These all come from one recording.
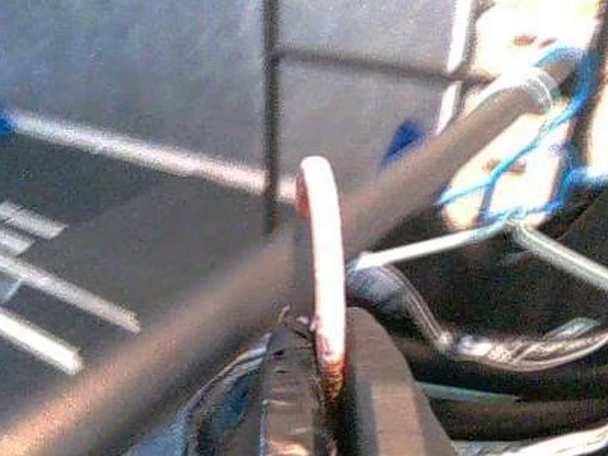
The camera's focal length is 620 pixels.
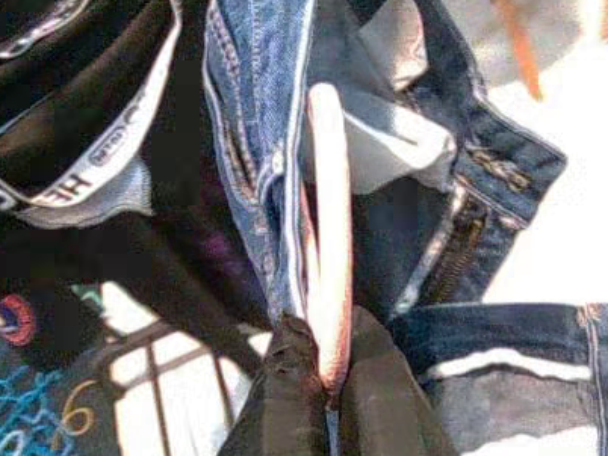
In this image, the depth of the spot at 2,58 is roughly 39.9 centimeters.
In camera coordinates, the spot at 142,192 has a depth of 50.0 centimeters.
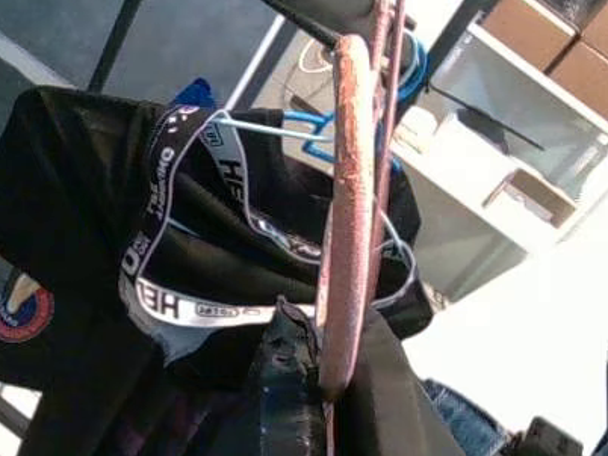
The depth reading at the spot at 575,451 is 31.7 centimeters.
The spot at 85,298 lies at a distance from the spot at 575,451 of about 35.6 centimeters.
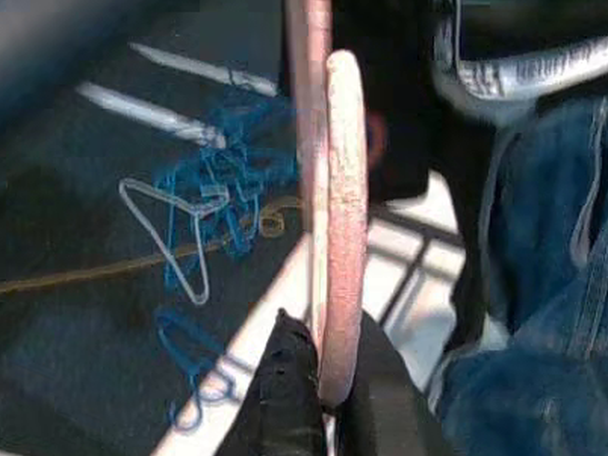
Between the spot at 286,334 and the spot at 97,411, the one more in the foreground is the spot at 286,334.
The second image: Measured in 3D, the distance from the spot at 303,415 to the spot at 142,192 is 44.9 centimeters.
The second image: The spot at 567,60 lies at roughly 109.9 centimeters from the camera.
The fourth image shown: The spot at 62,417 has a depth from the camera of 95.0 centimeters.
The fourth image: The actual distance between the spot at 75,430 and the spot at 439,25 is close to 80.6 centimeters.
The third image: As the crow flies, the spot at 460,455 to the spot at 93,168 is 40.4 centimeters.
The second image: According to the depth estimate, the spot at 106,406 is 100.5 centimeters from the camera.
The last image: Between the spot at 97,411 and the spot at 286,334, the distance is 97.6 centimeters.
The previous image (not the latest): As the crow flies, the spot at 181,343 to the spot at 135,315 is 4.2 centimeters.
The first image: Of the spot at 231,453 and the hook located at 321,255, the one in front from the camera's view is the spot at 231,453.
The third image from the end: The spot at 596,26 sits 111.8 centimeters from the camera.
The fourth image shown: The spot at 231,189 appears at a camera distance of 122.4 centimeters.
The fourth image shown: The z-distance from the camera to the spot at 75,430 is 93.7 centimeters.
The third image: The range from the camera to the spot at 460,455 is 6.7 centimeters.
